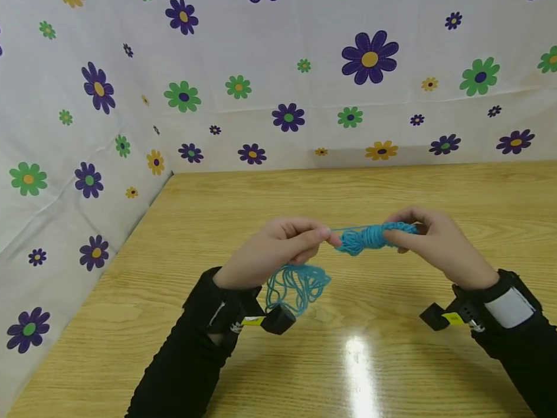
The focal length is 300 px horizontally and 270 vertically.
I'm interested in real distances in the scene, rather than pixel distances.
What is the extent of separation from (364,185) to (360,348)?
0.39 metres

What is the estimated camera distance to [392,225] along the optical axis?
356 mm

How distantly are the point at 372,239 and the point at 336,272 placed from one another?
153mm

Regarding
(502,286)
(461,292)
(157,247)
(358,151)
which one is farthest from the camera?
(358,151)

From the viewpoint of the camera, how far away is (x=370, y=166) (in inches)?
27.85

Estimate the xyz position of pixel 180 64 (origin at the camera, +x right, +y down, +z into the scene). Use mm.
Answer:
(-193, -317, 606)

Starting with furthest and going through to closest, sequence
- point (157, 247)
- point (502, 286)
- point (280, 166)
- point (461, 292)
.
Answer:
point (280, 166), point (157, 247), point (461, 292), point (502, 286)

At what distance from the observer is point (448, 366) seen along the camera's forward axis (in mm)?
369

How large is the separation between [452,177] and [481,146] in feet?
0.31

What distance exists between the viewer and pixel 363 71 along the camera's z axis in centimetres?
54.5

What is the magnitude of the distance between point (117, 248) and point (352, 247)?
0.48 metres

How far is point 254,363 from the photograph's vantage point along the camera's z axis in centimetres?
41.1

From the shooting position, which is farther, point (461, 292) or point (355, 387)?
point (355, 387)

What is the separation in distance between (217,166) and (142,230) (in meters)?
0.25

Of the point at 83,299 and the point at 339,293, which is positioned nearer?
the point at 339,293

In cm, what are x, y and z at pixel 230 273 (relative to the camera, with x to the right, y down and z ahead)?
(-4.6, 7.0, 29.7)

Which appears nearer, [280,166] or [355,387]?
[355,387]

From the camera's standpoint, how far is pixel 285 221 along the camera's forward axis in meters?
0.32

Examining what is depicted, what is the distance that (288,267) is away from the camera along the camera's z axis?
1.137 ft

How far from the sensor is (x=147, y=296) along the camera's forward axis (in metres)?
0.52

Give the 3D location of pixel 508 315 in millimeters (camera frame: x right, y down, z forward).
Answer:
(220, 113, 276)

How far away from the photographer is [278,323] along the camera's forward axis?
0.32 metres

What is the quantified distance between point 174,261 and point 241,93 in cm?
39.1
